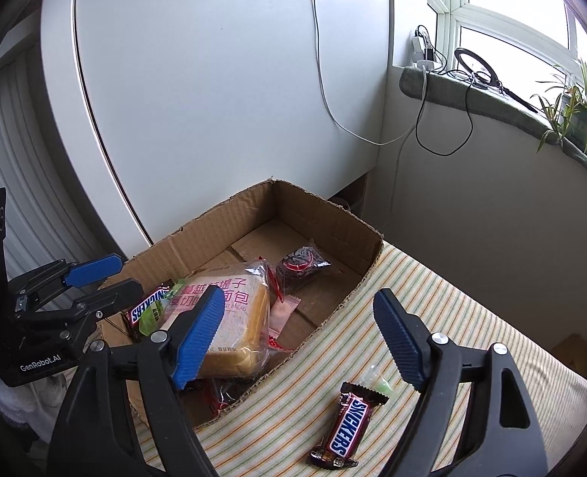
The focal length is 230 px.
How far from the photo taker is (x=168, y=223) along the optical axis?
284 mm

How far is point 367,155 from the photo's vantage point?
0.581 metres

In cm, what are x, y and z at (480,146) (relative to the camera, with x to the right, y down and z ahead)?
(42.6, -20.5, 37.5)

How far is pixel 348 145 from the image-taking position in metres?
0.496

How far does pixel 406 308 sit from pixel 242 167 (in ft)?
0.943

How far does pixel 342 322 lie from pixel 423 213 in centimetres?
51.4

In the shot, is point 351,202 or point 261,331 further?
point 351,202

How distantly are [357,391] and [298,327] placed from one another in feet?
0.271

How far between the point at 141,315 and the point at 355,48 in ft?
1.814

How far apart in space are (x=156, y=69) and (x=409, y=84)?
52.9cm

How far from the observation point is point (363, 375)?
17.6 cm

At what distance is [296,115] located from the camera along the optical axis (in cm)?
34.7

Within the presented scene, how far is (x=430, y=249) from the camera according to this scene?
62.5cm

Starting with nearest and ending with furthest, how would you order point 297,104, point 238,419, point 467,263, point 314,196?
point 238,419, point 314,196, point 297,104, point 467,263

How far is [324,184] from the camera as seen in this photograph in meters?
0.509

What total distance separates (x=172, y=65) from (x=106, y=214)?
0.181 m

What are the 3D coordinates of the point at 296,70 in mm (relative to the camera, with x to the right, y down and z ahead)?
(4, -258, 293)

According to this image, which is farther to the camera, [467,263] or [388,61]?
[467,263]

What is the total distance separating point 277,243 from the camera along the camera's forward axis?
284 millimetres

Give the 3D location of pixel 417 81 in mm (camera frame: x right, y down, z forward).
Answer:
(293, -366, 400)

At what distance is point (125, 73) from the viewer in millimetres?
144

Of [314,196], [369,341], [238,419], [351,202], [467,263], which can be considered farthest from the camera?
[351,202]

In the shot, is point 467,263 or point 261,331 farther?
point 467,263
